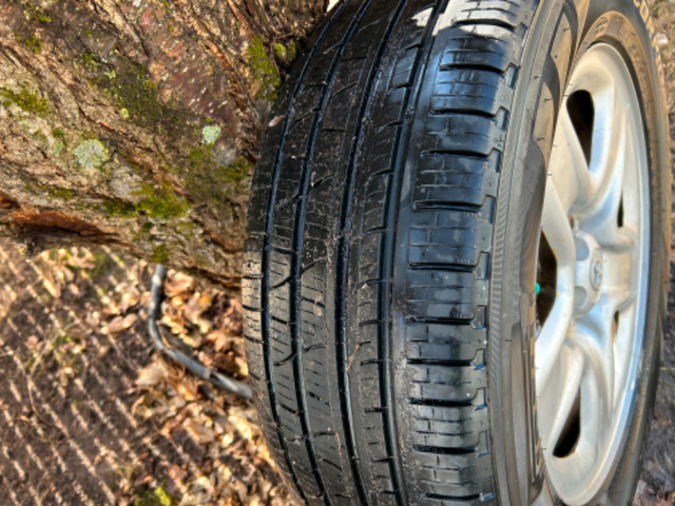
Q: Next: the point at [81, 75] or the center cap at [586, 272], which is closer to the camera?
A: the point at [81, 75]
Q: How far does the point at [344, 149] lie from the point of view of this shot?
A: about 76 centimetres
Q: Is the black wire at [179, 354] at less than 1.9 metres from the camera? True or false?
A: true
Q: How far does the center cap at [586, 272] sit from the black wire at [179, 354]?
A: about 53 centimetres
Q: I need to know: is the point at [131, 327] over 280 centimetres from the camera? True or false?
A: false
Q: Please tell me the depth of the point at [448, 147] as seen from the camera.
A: about 71 centimetres
